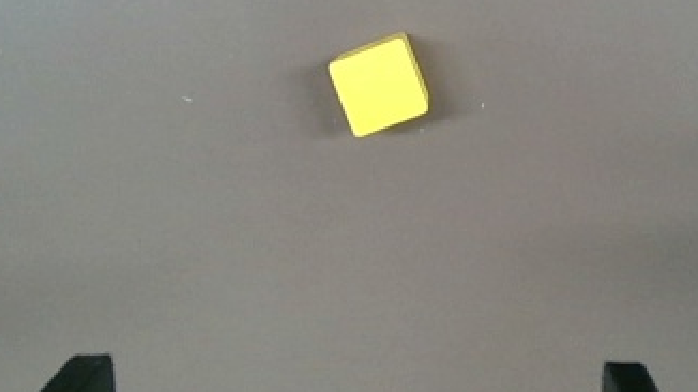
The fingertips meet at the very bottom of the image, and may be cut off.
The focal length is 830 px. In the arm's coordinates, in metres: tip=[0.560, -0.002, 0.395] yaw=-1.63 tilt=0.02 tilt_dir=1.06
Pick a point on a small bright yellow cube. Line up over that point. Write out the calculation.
Small bright yellow cube: at (380, 82)
Going straight down, the gripper lands at: (410, 119)
Gap right in the image ≈ -0.018 m
Gap up in the image ≈ 0.022 m
Image right, in the arm's axes = (cos(yaw), sin(yaw)) = (cos(-1.63), sin(-1.63)) = (-0.059, -0.998)
Image up, in the arm's axes = (-sin(yaw), cos(yaw)) = (0.998, -0.059)
Move = gap right · image right + gap up · image up = -0.018 · (-0.059, -0.998) + 0.022 · (0.998, -0.059) = (0.023, 0.017) m
Target = tip + move = (0.560, -0.002) + (0.023, 0.017) = (0.583, 0.015) m
Distance to move = √(0.023² + 0.017²) = 0.029 m
Already lined up (within 0.02 m)? 0.029 ≥ 0.02, so no
